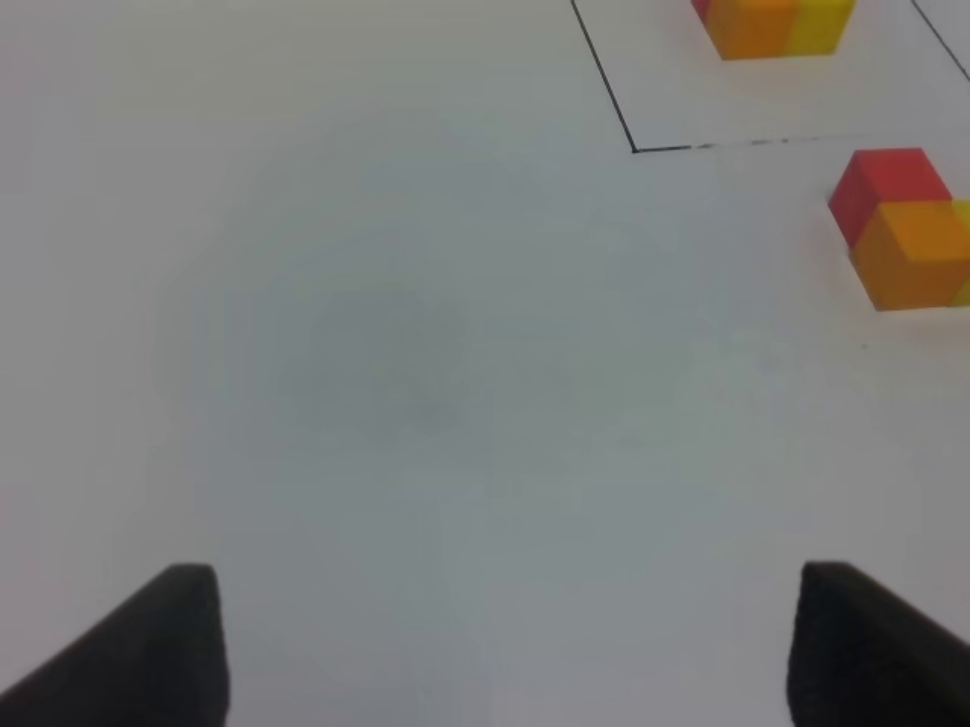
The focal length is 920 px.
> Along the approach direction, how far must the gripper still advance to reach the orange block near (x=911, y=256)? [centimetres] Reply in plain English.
Estimated 33.5cm.
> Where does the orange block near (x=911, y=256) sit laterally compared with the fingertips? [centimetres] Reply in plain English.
From here, 20.3cm right.
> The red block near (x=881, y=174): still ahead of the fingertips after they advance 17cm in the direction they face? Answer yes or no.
yes
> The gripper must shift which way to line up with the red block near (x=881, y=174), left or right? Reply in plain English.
Confirmed: right.
